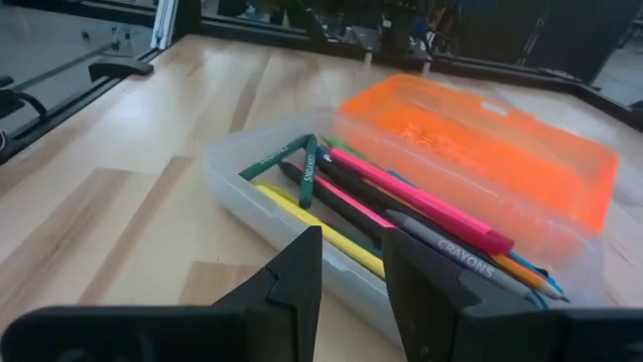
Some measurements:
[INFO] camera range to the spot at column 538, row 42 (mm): 3464
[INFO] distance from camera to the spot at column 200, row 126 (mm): 299
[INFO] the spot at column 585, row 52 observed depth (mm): 3353
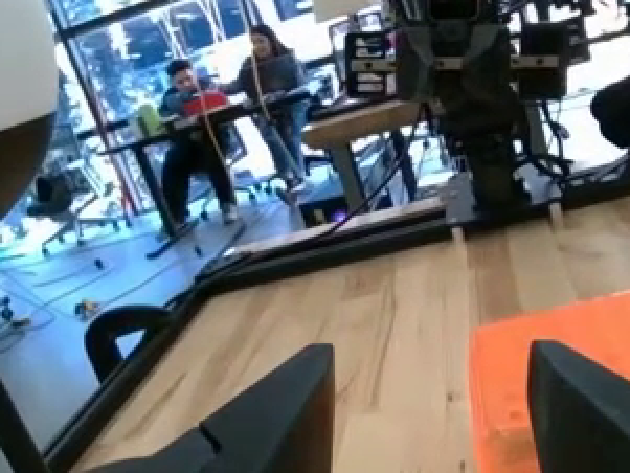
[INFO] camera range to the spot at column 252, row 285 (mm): 813
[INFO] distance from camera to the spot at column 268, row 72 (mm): 3701
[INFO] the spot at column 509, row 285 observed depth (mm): 579
